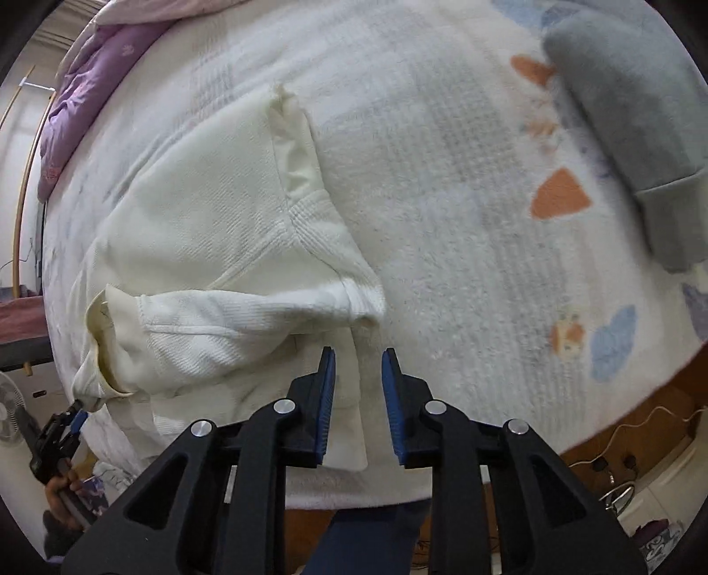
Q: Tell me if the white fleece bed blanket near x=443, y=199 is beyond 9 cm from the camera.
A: yep
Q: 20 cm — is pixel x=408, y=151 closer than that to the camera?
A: yep
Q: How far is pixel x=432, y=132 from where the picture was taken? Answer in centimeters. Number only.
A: 13.1
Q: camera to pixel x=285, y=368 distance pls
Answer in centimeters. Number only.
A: 14.9
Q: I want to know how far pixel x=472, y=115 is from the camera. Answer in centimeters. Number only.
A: 12.3
